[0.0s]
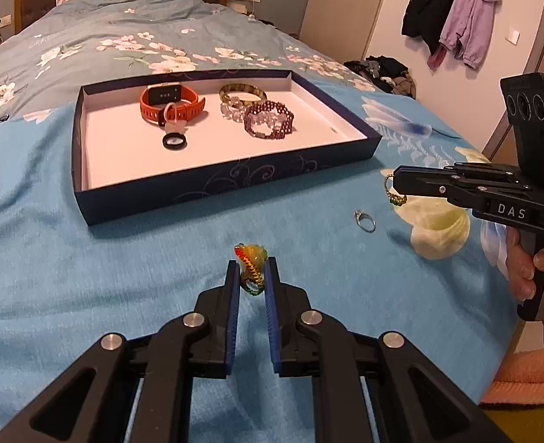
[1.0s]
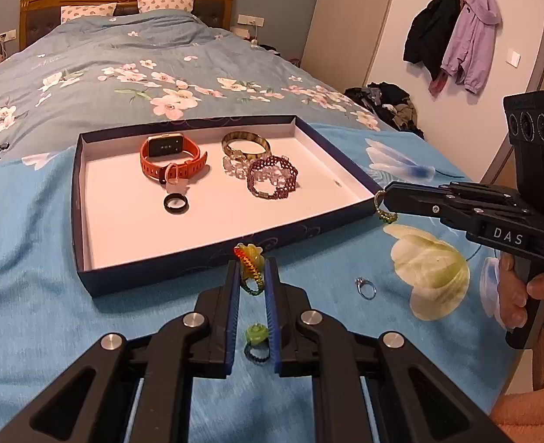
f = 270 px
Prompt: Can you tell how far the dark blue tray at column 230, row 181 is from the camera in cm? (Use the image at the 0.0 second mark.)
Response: roughly 19.8 cm

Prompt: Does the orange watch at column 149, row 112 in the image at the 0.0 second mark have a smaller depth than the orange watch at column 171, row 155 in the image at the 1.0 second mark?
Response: yep

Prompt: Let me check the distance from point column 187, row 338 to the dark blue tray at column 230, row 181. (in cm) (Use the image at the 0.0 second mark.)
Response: roughly 14.2 cm

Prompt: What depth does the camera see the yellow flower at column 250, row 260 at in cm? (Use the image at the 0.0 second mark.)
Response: roughly 12.5 cm

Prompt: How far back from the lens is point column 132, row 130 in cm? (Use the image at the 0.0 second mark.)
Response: roughly 22.9 cm

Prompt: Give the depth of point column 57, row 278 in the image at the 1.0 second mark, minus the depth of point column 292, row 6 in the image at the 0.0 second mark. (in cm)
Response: -183.9 cm

